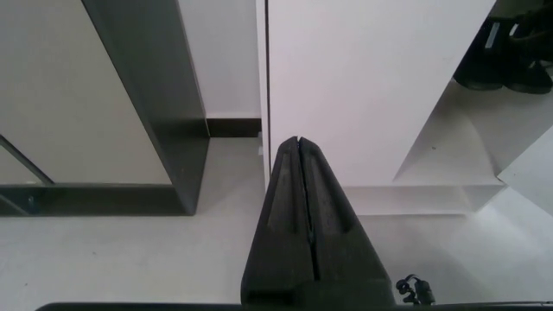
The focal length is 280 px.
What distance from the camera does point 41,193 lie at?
74.3 cm

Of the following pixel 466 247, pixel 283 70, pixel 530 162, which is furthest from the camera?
pixel 466 247

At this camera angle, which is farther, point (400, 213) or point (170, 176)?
point (400, 213)

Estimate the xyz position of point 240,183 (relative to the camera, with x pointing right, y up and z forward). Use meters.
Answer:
(-0.100, -0.067, 0.815)

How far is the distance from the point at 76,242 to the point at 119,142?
0.38m

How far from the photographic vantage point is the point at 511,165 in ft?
2.00

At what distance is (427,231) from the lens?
0.75 m

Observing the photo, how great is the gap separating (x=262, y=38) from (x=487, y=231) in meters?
0.78

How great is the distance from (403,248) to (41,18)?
2.710ft

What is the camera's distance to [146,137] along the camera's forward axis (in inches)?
20.05

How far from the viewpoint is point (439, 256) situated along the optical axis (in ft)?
2.33

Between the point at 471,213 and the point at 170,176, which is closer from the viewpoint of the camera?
the point at 170,176

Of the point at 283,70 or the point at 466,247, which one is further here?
the point at 466,247

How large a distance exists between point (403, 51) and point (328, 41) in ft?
0.36

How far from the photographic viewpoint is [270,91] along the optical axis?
0.44 m

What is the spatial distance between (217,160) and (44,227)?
1.574 feet

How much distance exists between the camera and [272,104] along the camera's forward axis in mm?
460

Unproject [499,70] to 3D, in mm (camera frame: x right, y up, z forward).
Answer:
(402, 161, 497)

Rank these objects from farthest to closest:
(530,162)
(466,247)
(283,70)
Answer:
(466,247) > (530,162) > (283,70)

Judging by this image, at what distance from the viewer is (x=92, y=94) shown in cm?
43.0

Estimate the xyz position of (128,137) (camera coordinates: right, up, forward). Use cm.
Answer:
(-26.5, 4.1, 50.7)

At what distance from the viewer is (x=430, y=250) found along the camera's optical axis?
2.361 ft

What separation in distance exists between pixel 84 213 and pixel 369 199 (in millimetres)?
758
